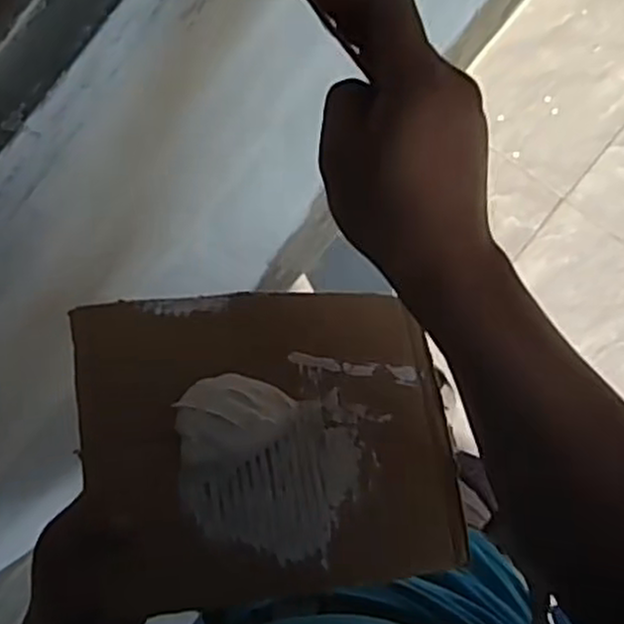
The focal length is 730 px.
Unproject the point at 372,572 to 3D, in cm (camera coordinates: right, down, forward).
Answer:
(3.6, 15.8, 44.0)

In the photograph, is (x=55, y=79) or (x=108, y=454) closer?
(x=55, y=79)

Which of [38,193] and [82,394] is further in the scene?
[82,394]

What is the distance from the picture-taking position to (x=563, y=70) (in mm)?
1467

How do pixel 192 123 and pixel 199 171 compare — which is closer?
pixel 192 123

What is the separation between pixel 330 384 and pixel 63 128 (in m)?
0.229

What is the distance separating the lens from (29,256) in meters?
0.421

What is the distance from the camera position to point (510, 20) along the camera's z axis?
4.827 feet

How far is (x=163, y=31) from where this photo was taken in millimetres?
381

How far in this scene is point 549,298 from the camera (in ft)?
4.627

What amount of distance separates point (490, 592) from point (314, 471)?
0.761ft

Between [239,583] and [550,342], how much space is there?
0.712 feet

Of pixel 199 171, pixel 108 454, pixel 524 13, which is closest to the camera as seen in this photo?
pixel 108 454

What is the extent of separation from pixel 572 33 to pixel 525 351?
129.6cm

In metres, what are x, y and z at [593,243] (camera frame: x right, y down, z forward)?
(0.530, -0.127, 1.444)

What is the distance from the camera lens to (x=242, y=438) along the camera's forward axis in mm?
432

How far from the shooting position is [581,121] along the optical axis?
4.828ft

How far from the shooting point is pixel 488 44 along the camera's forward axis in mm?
1459

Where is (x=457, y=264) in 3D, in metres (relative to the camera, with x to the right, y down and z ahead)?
(0.067, -0.022, 0.348)

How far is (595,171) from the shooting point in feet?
4.822

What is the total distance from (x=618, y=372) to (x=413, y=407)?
3.435 feet

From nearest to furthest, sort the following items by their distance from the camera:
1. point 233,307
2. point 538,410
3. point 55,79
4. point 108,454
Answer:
point 55,79
point 538,410
point 108,454
point 233,307

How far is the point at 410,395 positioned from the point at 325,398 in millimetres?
63
